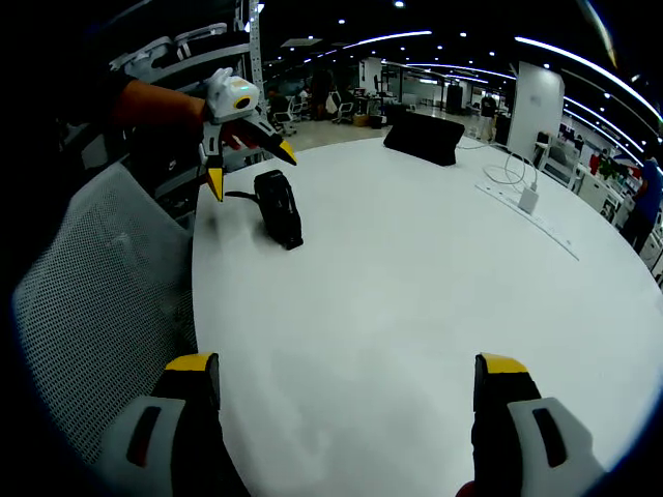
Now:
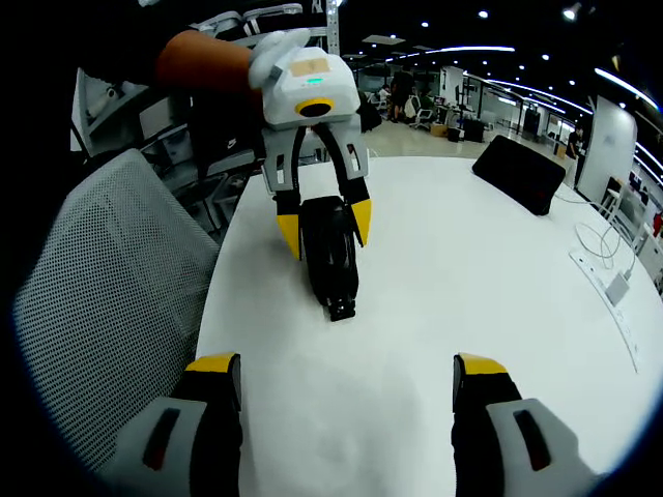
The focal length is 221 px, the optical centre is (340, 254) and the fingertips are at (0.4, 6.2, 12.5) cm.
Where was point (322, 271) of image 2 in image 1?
[274, 212]
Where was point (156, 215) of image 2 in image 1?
[140, 215]
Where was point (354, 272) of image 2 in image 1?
[297, 215]
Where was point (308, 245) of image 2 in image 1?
[261, 203]
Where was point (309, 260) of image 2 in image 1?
[263, 213]
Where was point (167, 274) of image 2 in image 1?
[151, 263]
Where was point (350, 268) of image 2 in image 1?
[293, 212]
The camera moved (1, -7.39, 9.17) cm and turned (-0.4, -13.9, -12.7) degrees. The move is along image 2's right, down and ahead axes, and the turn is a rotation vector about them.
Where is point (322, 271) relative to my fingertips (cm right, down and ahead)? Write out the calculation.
Match in image 1: (274, 212)
Lens distortion: small
Corrected for the turn = (274, 212) rotated by (0.4, 13.9, 12.7) degrees = (339, 205)
Shift in y = 205 - 271 = -66 px
Pixels from centre = 205 - 254 = -49 px
Depth = (focal length * move down - pixels from centre * move ahead) / shift = (221 * (-7.39) - (-49) * 9.17) / (-66) = (-1633.19 - (-449.33)) / (-66) = -1183.86 / (-66) = 17.9 cm
Right of the camera = (x - centre x) * depth / focal length = (322 - 340) * 17.9 / 221 = -1.5 cm
Down from the camera = (y - centre y) * depth / focal length = (271 - 254) * 17.9 / 221 = 1.4 cm
Offset = (right, down, depth) - fingertips = (-1.5, 1.4, 17.9) - (0.4, 6.2, 12.5) = (-1.9, -4.8, 5.4) cm
Would closing now pinch that exact spot? no
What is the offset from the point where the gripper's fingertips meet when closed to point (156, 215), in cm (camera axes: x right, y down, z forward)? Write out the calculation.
Match in image 1: (140, 215)
Lens distortion: too large to triangulate
Depth ≈ 19.4 cm
Right of the camera ≈ -22.0 cm
Down from the camera ≈ -4.6 cm
Offset = (right, down, depth) - fingertips = (-22.0, -4.6, 19.4) - (0.4, 6.2, 12.5) = (-22.4, -10.8, 6.9) cm
Would closing now pinch that exact spot? no
